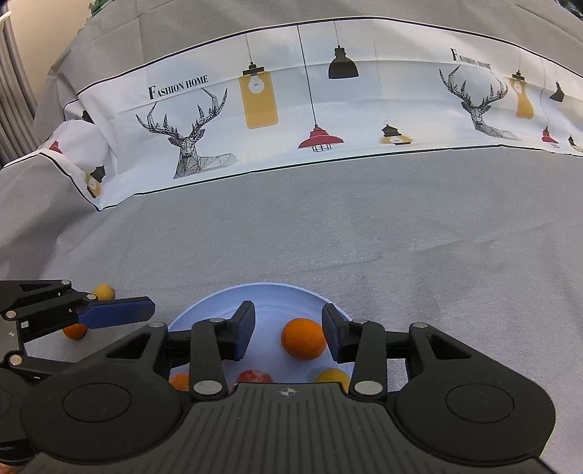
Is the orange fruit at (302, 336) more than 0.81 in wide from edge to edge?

Yes

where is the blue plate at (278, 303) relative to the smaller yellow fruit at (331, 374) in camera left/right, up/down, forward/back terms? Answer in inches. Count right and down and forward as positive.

[-1.6, -1.7, +2.4]

